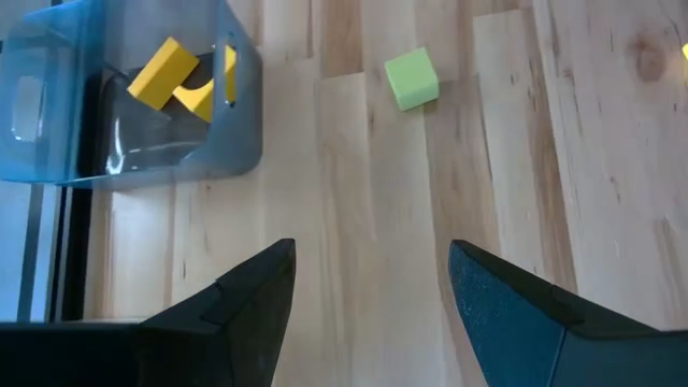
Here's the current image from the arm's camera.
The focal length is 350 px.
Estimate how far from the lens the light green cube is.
roughly 247 millimetres
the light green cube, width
roughly 32 millimetres
